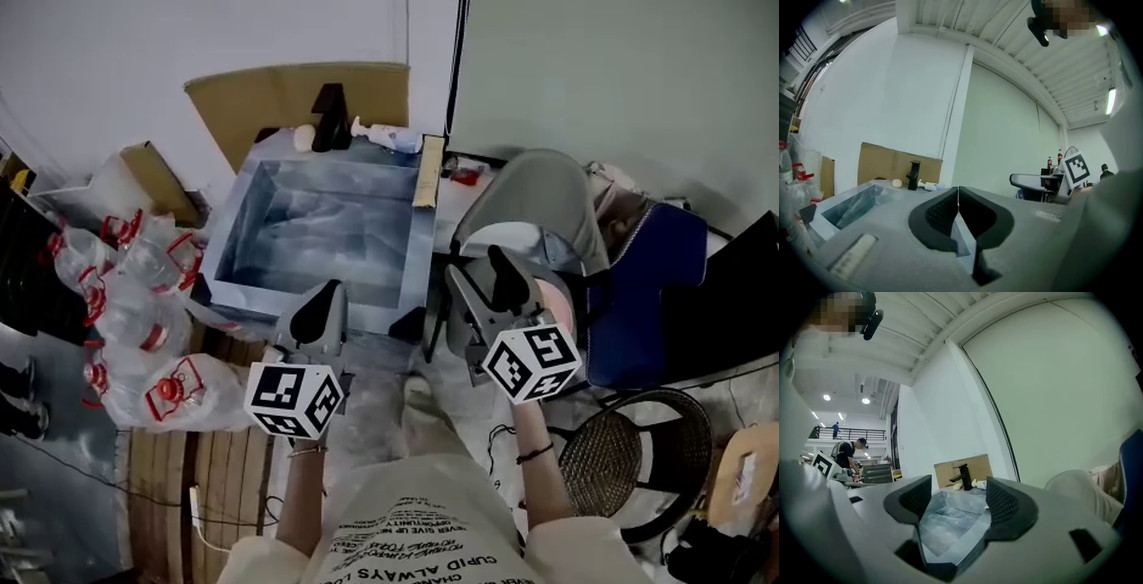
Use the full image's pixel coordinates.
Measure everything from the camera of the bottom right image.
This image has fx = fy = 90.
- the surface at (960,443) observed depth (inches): 27
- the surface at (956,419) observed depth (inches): 28
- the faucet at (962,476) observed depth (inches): 20
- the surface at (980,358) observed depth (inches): 30
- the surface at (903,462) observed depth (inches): 67
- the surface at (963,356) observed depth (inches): 28
